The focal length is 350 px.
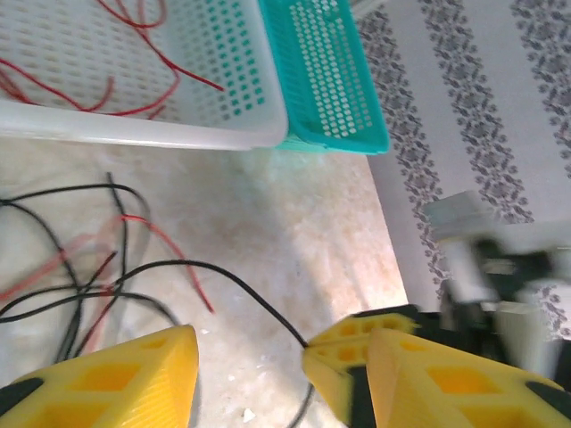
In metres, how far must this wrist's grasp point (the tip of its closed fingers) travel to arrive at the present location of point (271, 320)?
0.323

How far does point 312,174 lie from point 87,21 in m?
0.347

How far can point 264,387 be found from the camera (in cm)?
37.2

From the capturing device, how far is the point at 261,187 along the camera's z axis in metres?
0.453

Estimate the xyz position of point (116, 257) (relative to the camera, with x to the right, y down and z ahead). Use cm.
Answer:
(-13.5, 3.3, 29.0)

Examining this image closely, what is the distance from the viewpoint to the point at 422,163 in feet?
2.397

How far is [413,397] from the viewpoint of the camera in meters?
0.064

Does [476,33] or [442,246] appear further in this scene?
[476,33]

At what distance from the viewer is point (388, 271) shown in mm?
671

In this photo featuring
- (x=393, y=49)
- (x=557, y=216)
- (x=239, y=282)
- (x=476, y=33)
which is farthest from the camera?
(x=393, y=49)

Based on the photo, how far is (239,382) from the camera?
0.349m

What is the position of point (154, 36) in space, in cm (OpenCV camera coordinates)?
(-13.2, -19.2, 36.9)

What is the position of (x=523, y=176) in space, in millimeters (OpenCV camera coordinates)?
(438, -72, 624)

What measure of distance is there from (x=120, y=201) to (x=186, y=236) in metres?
0.071

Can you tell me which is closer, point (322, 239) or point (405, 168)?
point (322, 239)

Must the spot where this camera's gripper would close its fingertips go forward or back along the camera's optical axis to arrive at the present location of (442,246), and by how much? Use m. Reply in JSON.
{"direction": "forward", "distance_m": 0.044}

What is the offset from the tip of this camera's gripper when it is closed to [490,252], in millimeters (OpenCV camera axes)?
(79, -21, 39)

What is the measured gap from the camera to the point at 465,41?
2.166 feet

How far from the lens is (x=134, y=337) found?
28.4 centimetres

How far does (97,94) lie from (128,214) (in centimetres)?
10.8

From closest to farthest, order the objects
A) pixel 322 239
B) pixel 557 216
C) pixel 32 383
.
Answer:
1. pixel 32 383
2. pixel 322 239
3. pixel 557 216

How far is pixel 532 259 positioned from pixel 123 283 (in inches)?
10.78

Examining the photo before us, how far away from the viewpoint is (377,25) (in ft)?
2.490

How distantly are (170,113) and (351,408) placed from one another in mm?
314

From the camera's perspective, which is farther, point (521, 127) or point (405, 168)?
point (405, 168)

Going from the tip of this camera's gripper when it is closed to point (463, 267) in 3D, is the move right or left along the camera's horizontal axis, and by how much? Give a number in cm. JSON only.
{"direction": "right", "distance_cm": 7.2}

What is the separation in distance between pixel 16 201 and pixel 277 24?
0.492 metres
